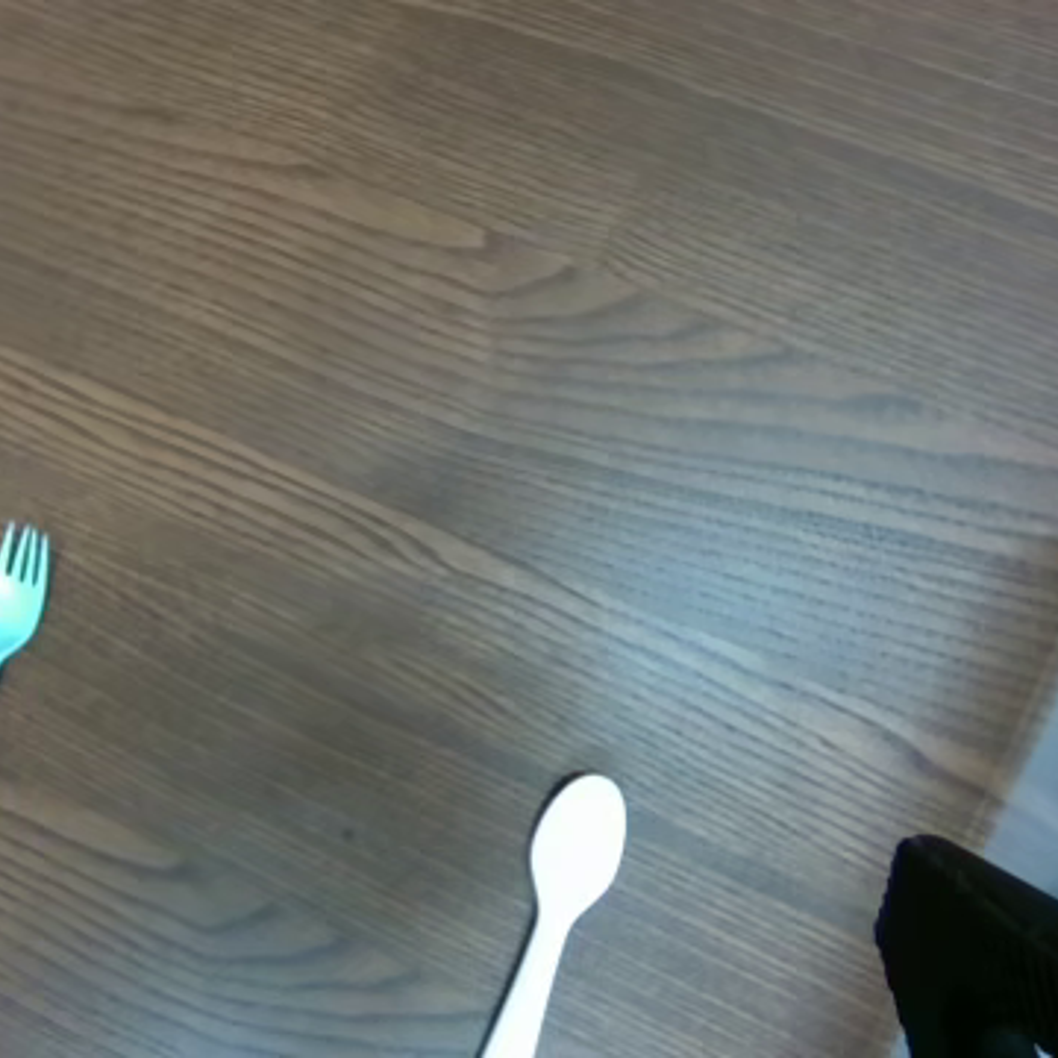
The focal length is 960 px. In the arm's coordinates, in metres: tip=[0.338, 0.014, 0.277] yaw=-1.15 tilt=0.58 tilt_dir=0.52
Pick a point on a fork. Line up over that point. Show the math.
Fork: at (19, 577)
Spot straight below the gripper: (465, 703)
Gap right in the image: about -0.182 m
Gap up in the image: about 0.048 m
Image right, in the arm's axes = (cos(yaw), sin(yaw)) = (cos(-1.15), sin(-1.15)) = (0.408, -0.913)
Image up, in the arm's axes = (-sin(yaw), cos(yaw)) = (0.913, 0.408)
Move = gap right * image right + gap up * image up = -0.182 * (0.408, -0.913) + 0.048 * (0.913, 0.408) = (-0.030, 0.186) m
New position = tip + move = (0.338, 0.014) + (-0.030, 0.186) = (0.308, 0.200) m
Length of the move = sqrt((-0.030)^2 + 0.186^2) = 0.188 m
Lined up before moving (within 0.02 m)? 0.188 >= 0.02, so no
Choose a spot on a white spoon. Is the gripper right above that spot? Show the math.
White spoon: at (580, 836)
Spot straight below the gripper: (465, 703)
Gap right in the image: about 0.044 m
Gap up in the image: about -0.048 m
Image right, in the arm's axes = (cos(yaw), sin(yaw)) = (cos(-1.15), sin(-1.15)) = (0.408, -0.913)
Image up, in the arm's axes = (-sin(yaw), cos(yaw)) = (0.913, 0.408)
Move = gap right * image right + gap up * image up = 0.044 * (0.408, -0.913) + (-0.048) * (0.913, 0.408) = (-0.026, -0.060) m
New position = tip + move = (0.338, 0.014) + (-0.026, -0.060) = (0.312, -0.046) m
Length of the move = sqrt((-0.026)^2 + (-0.060)^2) = 0.065 m
Lined up (within 0.02 m)? 0.065 >= 0.02, so no
